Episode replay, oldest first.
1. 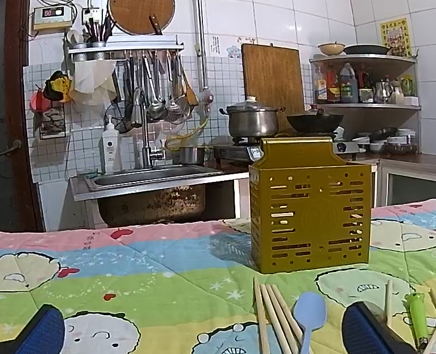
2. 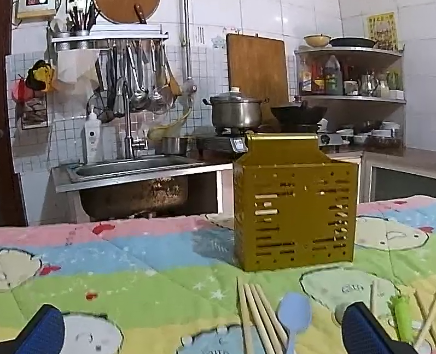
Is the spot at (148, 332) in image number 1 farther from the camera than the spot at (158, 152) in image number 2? Nope.
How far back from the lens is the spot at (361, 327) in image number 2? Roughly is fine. 9 centimeters.
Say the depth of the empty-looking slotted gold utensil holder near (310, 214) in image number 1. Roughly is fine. 40 centimeters.
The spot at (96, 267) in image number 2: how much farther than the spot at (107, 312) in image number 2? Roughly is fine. 10 centimeters.
